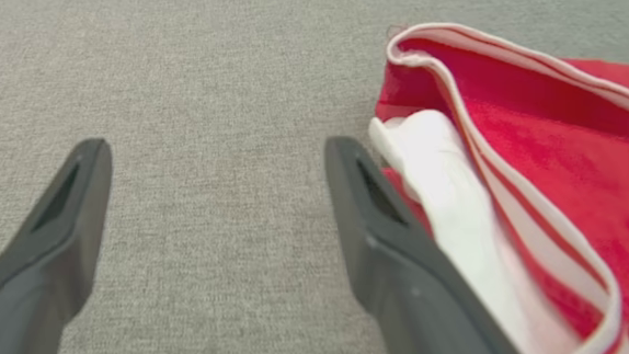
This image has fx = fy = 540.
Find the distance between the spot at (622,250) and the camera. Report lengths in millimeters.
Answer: Approx. 161 millimeters
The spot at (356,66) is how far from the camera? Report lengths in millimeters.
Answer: Approx. 266 millimeters
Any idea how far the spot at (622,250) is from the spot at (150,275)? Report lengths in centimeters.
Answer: Approx. 14.0 centimeters
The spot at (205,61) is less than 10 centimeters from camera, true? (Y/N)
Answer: N
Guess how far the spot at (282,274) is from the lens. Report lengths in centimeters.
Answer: Approx. 18.9 centimeters
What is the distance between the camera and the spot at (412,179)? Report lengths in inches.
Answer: Approx. 6.2 inches
